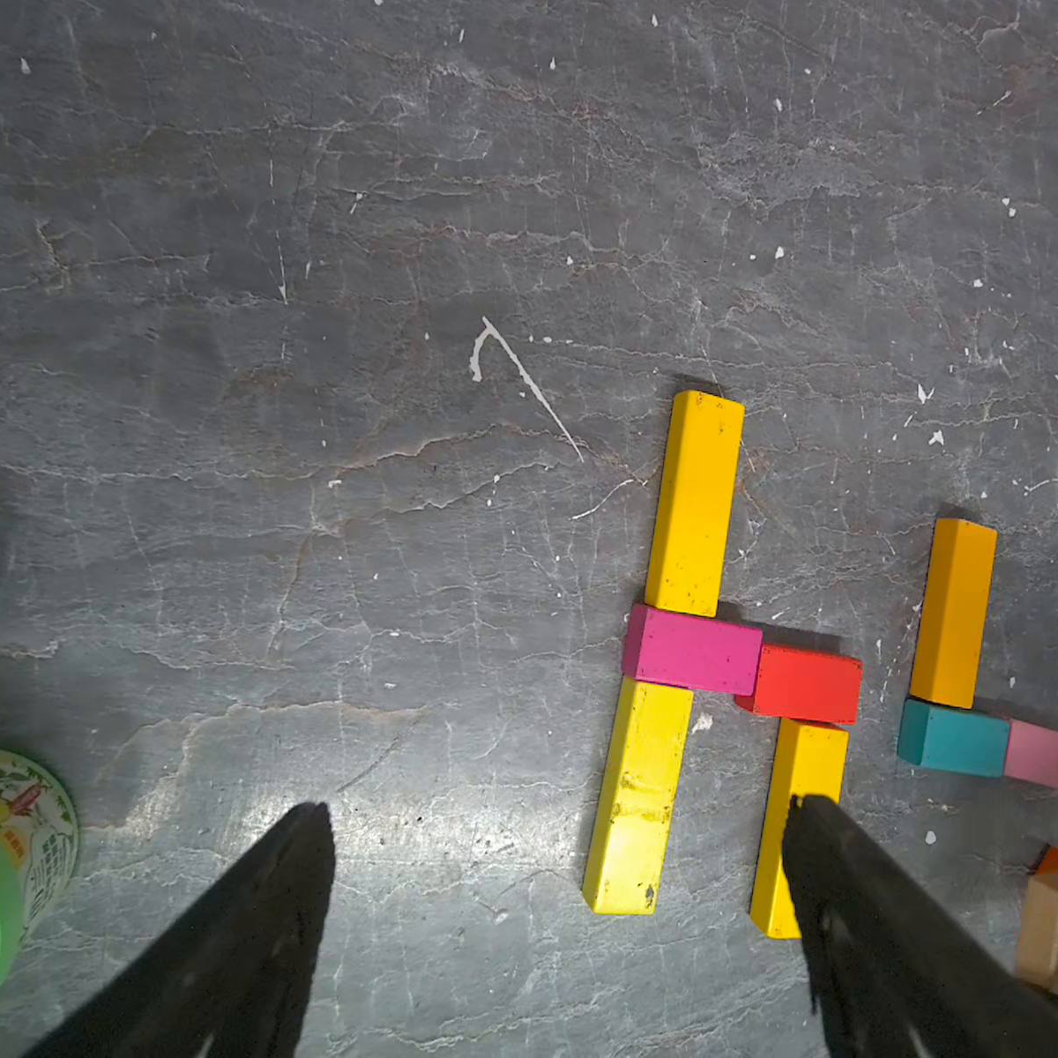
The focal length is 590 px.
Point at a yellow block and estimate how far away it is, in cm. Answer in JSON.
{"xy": [964, 545], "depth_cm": 31.1}
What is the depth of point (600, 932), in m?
0.26
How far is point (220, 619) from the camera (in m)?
0.21
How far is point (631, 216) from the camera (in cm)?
26.7
